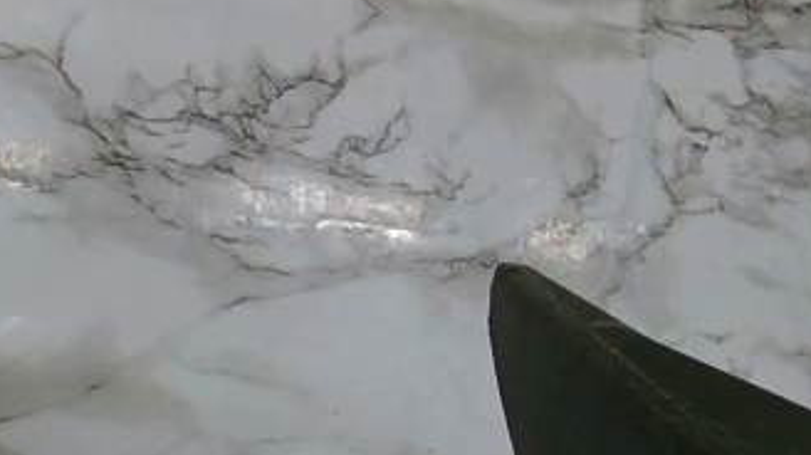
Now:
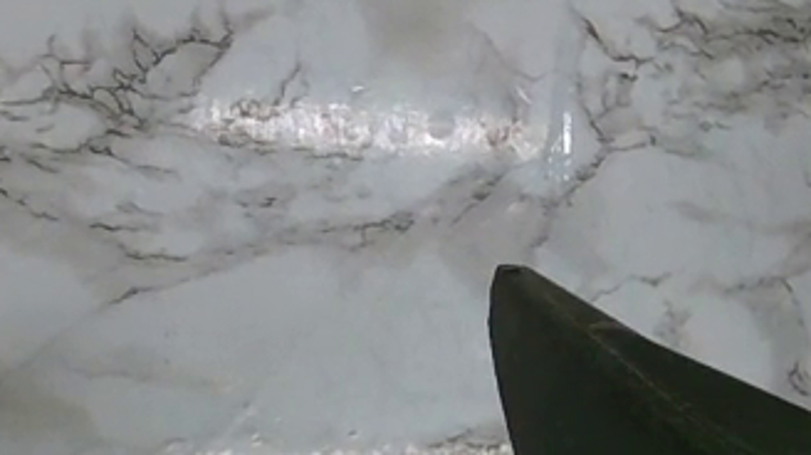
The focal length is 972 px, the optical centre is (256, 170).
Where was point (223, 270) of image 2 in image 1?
[324, 288]
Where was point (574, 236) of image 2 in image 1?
[645, 288]
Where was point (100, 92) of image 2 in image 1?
[227, 118]
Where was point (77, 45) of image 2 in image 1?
[211, 75]
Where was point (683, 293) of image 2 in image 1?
[746, 352]
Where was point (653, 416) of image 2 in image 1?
on the gripper
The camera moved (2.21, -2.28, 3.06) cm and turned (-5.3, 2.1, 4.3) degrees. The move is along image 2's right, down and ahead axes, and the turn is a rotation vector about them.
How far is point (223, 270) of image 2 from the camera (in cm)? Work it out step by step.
Same point in image 1: (324, 288)
Lens distortion: small
With the camera's turn undone = (324, 288) rotated by (5.3, -2.1, -4.3) degrees = (293, 193)
Shift in y = 193 - 270 = -77 px
Pixels from centre = 193 - 170 = 23 px
Depth = (focal length * move down - pixels from centre * move ahead) / shift = (972 * (-2.28) - 23 * 3.06) / (-77) = (-2216.16 - 70.38) / (-77) = -2286.54 / (-77) = 29.7 cm
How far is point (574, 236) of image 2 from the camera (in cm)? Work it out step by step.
Same point in image 1: (645, 288)
Lens distortion: small
With the camera's turn undone = (645, 288) rotated by (5.3, -2.1, -4.3) degrees = (606, 169)
Shift in y = 169 - 236 = -67 px
Pixels from centre = 169 - 170 = -1 px
Depth = (focal length * move down - pixels from centre * move ahead) / shift = (972 * (-2.28) - (-1) * 3.06) / (-67) = (-2216.16 - (-3.06)) / (-67) = -2213.1 / (-67) = 33.0 cm
